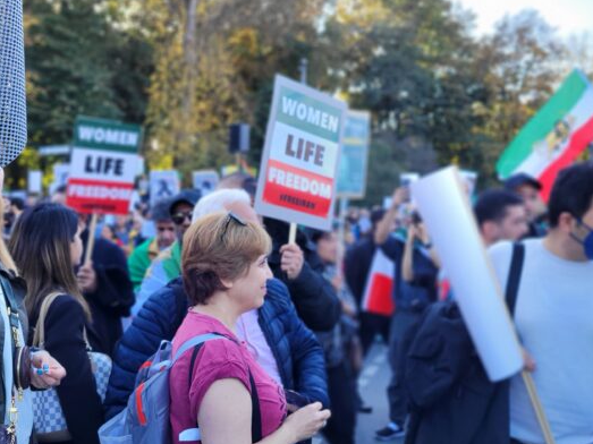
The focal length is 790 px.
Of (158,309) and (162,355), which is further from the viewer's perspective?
(158,309)

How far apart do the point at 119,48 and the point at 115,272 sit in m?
32.3

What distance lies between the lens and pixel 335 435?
216 inches

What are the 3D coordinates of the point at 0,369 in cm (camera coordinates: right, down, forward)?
(-84, 42, 223)

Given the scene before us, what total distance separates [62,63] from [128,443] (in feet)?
101

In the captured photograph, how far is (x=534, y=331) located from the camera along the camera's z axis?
336cm

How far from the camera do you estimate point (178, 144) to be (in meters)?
25.5

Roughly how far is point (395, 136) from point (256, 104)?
43.3 feet

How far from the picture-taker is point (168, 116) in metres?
26.0

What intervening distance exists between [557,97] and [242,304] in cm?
625

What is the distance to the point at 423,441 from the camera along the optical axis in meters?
3.54

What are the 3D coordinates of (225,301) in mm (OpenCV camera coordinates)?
(-232, 260, 2576)

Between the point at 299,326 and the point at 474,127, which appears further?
the point at 474,127

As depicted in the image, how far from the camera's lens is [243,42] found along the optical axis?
36375 millimetres

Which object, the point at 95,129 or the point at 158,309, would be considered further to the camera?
the point at 95,129

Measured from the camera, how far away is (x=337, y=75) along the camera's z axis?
1651 inches

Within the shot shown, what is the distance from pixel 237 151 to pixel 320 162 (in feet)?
22.2

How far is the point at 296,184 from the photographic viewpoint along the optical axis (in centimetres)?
423

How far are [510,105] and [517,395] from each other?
44963mm

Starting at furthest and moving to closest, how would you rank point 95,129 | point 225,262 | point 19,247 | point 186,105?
point 186,105 > point 95,129 > point 19,247 > point 225,262

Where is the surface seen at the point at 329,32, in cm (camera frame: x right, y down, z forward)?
(162, -939, 3944)

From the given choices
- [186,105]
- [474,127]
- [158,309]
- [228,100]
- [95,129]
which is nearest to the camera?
[158,309]

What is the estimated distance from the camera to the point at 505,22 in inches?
1872
